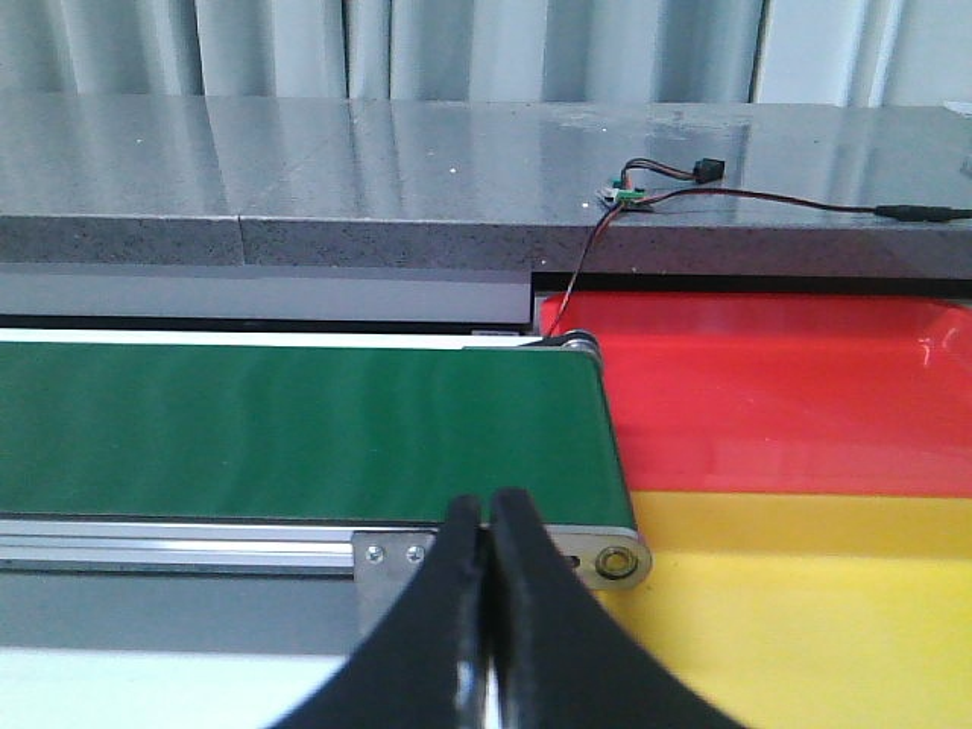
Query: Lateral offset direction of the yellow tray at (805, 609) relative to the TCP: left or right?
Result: Hmm, right.
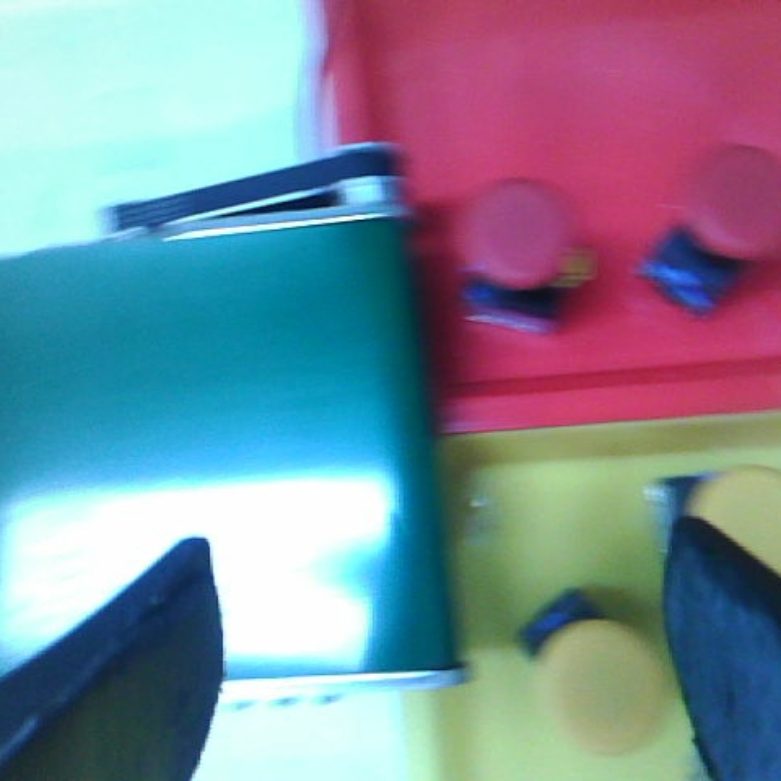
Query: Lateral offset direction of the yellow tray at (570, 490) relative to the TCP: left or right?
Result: Hmm, right.
